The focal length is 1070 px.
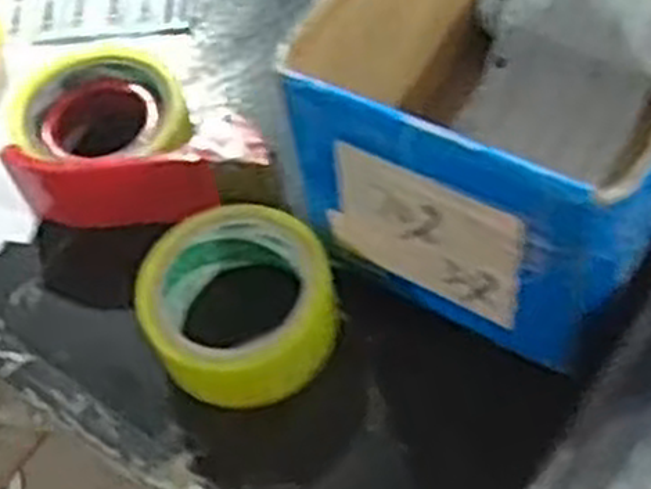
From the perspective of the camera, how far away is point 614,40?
2.012 feet

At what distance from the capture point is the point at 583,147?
0.66 meters

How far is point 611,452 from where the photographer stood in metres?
0.44

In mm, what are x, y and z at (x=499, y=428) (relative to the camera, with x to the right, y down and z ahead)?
(92, 98, 569)

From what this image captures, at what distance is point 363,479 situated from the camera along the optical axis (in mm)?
550

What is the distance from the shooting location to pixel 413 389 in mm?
579

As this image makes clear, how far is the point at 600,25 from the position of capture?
0.61m

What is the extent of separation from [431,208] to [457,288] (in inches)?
2.43

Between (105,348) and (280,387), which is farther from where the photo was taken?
(105,348)

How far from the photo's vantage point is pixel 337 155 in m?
0.53

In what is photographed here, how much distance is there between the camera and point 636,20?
616 mm

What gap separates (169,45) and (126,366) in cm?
23.3

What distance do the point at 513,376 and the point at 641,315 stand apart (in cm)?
8.4

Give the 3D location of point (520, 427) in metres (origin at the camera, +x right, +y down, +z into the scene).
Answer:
(0.103, 0.097, 0.566)

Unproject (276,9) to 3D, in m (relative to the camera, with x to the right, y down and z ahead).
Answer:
(-0.034, -0.162, 0.732)

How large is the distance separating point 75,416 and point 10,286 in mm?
97

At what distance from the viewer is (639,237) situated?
1.652 ft

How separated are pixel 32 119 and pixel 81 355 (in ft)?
0.47

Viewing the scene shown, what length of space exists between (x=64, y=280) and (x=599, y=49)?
1.120ft
